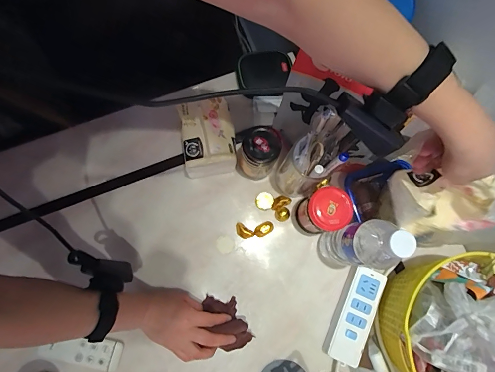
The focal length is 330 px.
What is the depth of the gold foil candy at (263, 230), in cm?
57.4
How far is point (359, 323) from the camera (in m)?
0.530
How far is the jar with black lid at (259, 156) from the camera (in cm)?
54.9
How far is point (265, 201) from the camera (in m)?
0.584
